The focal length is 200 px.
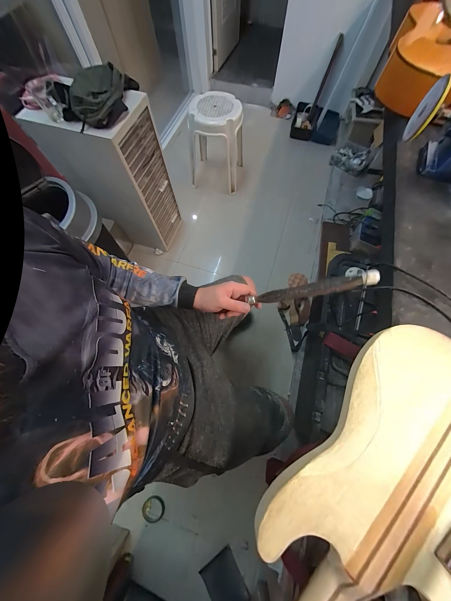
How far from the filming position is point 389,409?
325 millimetres

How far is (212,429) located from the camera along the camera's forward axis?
1.609 ft

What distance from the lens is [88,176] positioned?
3.127 ft

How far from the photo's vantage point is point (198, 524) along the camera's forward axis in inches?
34.62

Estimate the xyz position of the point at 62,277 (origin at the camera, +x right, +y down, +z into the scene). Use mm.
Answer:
(-193, -27, 241)

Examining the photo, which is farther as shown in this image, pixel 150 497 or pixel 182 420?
pixel 150 497

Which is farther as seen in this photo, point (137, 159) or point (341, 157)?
point (341, 157)

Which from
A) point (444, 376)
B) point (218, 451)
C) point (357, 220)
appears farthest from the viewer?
point (357, 220)

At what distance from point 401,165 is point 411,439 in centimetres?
67.3

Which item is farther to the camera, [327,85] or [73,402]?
[327,85]

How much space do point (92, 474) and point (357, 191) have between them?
2.001 meters

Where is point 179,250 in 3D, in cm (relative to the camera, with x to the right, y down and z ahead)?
(-30.4, -33.5, 135.2)

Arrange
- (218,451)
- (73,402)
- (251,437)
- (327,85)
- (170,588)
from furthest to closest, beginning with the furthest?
(327,85)
(170,588)
(251,437)
(218,451)
(73,402)

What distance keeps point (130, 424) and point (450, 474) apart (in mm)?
466

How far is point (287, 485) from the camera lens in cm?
29.7

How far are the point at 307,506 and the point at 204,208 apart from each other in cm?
179.6

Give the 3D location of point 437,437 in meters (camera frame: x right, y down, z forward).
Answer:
(0.324, 0.209, 0.311)

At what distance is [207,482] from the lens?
936 millimetres

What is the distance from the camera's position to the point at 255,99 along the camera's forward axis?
190.1 cm

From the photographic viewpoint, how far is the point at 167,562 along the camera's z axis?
0.827 m

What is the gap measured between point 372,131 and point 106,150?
182.4 cm

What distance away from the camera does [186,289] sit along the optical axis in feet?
1.587

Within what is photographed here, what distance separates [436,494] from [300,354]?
800 millimetres
